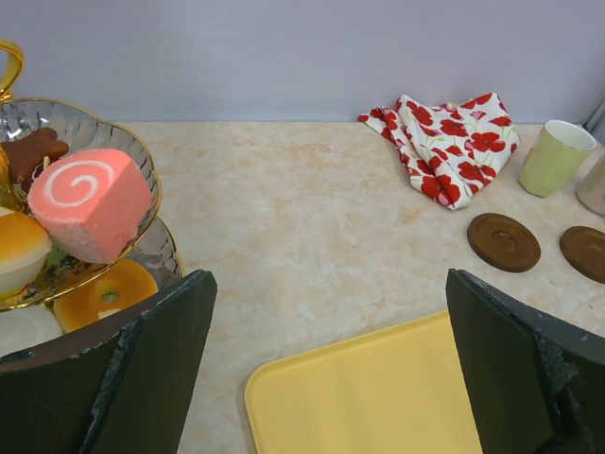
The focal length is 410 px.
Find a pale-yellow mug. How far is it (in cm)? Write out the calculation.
Location: (565, 144)
Endpoints: (528, 190), (577, 126)
Size in pixels = sqrt((577 - 528)^2 + (190 - 126)^2) = 81 px
True size ≈ 12.8 cm
Depth = focal length * true size / size in pixels = 410 * 12.8 / 81 = 64.8 cm
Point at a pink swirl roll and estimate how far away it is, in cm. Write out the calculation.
Location: (90, 198)
Endpoints: (54, 237), (136, 164)
Size in pixels = sqrt((136 - 54)^2 + (237 - 164)^2) = 110 px
True size ≈ 5.7 cm
Depth = focal length * true size / size in pixels = 410 * 5.7 / 110 = 21.2 cm
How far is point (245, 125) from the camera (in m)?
0.723
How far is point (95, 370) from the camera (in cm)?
7.2
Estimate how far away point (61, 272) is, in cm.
22.8
